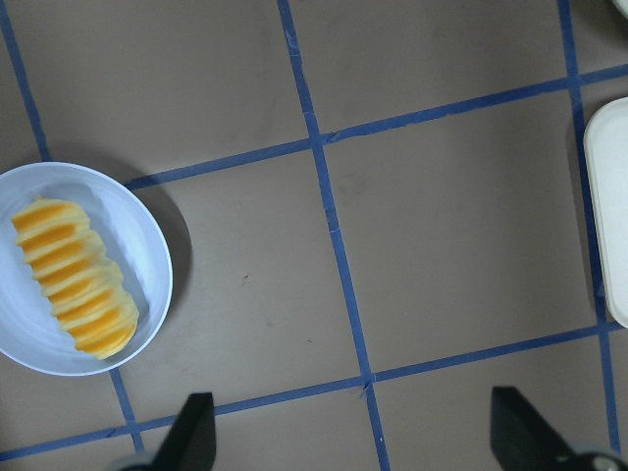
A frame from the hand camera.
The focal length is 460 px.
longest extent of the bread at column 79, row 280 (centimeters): 15.1
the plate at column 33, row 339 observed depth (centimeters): 44.2
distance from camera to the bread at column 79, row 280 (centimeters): 39.6
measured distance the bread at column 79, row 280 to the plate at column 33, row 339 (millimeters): 104
